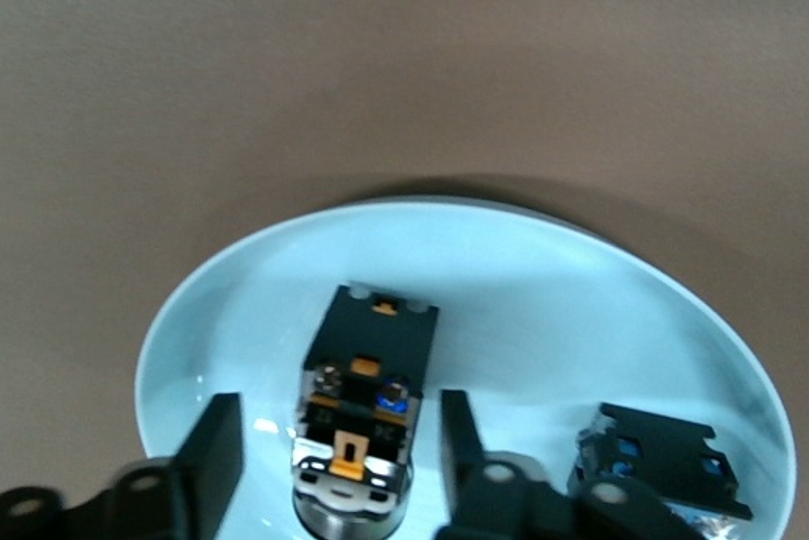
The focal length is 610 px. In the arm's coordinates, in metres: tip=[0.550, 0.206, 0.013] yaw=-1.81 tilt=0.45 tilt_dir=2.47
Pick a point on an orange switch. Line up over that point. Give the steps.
Orange switch: pixel (362, 423)
Where the gripper would land: (343, 422)
Offset right in the picture ≈ 0.009 m
Offset up in the picture ≈ 0.021 m
Picture right, in the arm's axes = (cos(yaw), sin(yaw)) = (cos(-1.81), sin(-1.81)) = (-0.237, -0.972)
Picture up, in the arm's axes = (-sin(yaw), cos(yaw)) = (0.972, -0.237)
Move = offset right × picture right + offset up × picture up = 0.009 × (-0.237, -0.972) + 0.021 × (0.972, -0.237) = (0.018, -0.014) m
New position = tip + move = (0.550, 0.206) + (0.018, -0.014) = (0.568, 0.192) m
Distance to move = √(0.018² + (-0.014)²) = 0.023 m
Lined up already (within 0.02 m)? 0.023 ≥ 0.02, so no
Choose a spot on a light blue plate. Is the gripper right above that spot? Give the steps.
Light blue plate: pixel (532, 298)
Where the gripper would land: (343, 422)
Offset right in the picture ≈ 0.047 m
Offset up in the picture ≈ 0.035 m
Picture right, in the arm's axes = (cos(yaw), sin(yaw)) = (cos(-1.81), sin(-1.81)) = (-0.237, -0.972)
Picture up, in the arm's axes = (-sin(yaw), cos(yaw)) = (0.972, -0.237)
Move = offset right × picture right + offset up × picture up = 0.047 × (-0.237, -0.972) + 0.035 × (0.972, -0.237) = (0.023, -0.054) m
New position = tip + move = (0.550, 0.206) + (0.023, -0.054) = (0.573, 0.152) m
Distance to move = √(0.023² + (-0.054)²) = 0.059 m
Lined up (within 0.02 m)? 0.059 ≥ 0.02, so no
